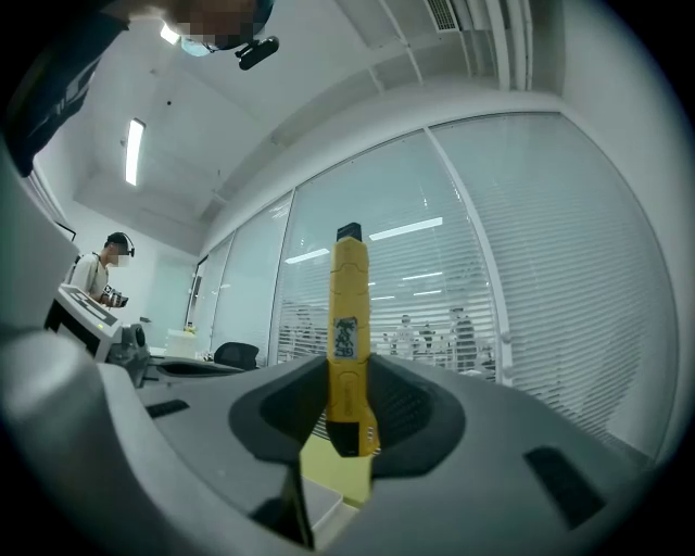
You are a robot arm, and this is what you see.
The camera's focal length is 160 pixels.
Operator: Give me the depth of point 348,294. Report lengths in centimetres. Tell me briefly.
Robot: The photo places point 348,294 at a depth of 11.7 cm.
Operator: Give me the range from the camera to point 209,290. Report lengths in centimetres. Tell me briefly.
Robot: Measured from the camera, point 209,290 is 163.4 cm away.
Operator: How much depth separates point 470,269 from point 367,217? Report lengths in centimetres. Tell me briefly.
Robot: Relative to point 470,269, point 367,217 is further back by 27.9 cm.
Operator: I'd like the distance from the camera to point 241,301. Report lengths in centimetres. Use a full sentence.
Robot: The estimated depth of point 241,301 from the camera is 110.7 cm.
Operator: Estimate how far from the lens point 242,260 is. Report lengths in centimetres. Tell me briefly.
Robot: The distance between the lens and point 242,260 is 130.1 cm.
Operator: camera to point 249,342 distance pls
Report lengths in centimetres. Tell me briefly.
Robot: From the lens, point 249,342 is about 92.1 cm away.
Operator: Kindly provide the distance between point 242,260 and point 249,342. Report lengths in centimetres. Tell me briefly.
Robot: Between point 242,260 and point 249,342, the distance is 75.1 cm.
